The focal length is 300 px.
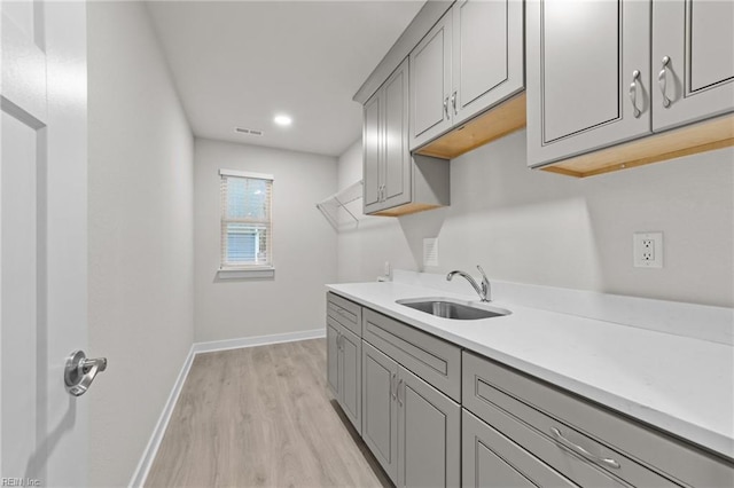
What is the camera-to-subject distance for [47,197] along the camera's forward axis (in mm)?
513

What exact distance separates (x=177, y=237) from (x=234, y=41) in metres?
1.61

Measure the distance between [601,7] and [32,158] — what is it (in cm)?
146

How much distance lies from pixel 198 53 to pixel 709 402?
2.89 meters

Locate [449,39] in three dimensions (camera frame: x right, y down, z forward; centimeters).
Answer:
(42, -104, 152)

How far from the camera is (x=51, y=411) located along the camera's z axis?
1.66 ft

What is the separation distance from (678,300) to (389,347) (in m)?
1.08

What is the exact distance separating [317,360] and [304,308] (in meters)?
0.96

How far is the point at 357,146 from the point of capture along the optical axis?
370 centimetres

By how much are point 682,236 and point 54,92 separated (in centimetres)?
168

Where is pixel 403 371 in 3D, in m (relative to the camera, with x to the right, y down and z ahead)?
(0.16, 0.58, 1.35)

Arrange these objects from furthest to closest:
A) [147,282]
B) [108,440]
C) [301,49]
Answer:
[301,49] > [147,282] > [108,440]

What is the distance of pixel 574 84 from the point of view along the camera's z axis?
0.99 metres

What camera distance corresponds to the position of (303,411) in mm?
2262

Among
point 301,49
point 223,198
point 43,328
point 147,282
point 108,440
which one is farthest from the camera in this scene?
point 223,198

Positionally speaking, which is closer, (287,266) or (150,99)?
(150,99)

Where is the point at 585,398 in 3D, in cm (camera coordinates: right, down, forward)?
(49, 35, 67)

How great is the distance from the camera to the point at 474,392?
0.96 meters

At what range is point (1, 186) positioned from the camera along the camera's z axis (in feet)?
1.37

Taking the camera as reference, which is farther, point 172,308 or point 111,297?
point 172,308

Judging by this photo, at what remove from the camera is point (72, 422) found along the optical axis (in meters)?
0.58

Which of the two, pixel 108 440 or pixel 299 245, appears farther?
pixel 299 245

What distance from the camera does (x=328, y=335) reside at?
2.42 metres
